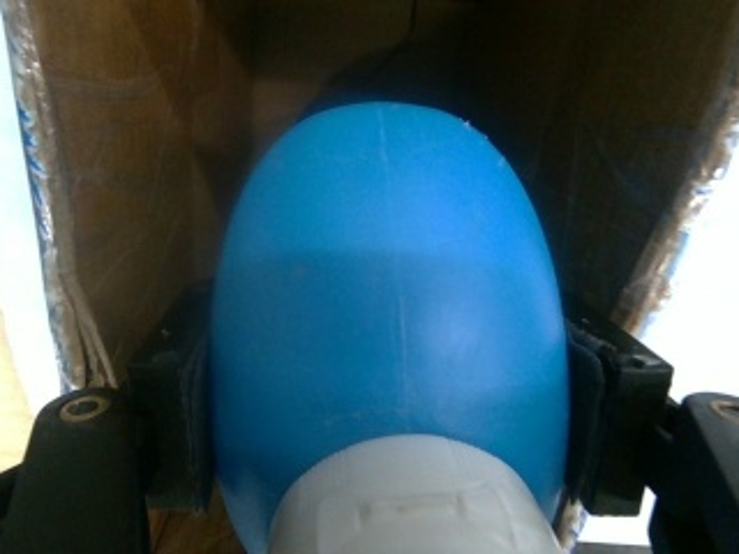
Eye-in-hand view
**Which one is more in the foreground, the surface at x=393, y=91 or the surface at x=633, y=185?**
The surface at x=633, y=185.

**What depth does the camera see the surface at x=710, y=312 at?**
About 0.281 meters.

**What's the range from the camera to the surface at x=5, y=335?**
About 0.274 meters.

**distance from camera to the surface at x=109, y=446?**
About 0.058 meters.

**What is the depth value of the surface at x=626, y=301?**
About 0.089 meters.

